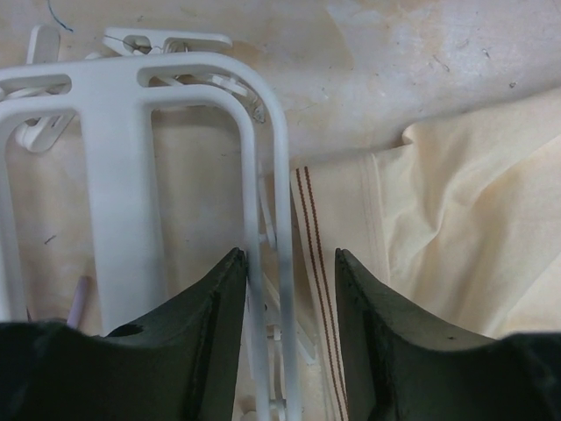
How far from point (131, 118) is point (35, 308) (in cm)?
11.8

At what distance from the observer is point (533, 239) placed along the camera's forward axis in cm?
16.1

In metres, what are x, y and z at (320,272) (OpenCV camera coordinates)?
(0.018, 0.028, 0.174)

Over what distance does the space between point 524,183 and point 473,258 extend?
0.039 metres

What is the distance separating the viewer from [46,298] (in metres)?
0.192

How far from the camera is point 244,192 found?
0.151 meters

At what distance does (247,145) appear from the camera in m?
0.146

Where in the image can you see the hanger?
(124, 175)

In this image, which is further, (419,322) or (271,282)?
(271,282)

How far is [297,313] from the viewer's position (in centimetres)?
18.0

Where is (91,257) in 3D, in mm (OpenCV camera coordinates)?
(-92, 23, 187)

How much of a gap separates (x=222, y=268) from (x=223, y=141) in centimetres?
7.3

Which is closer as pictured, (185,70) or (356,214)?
(185,70)

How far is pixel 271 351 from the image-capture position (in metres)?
0.165

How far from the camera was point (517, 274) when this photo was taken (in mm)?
161

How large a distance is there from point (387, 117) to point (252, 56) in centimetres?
6.5

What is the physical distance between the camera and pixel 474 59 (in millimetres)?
158
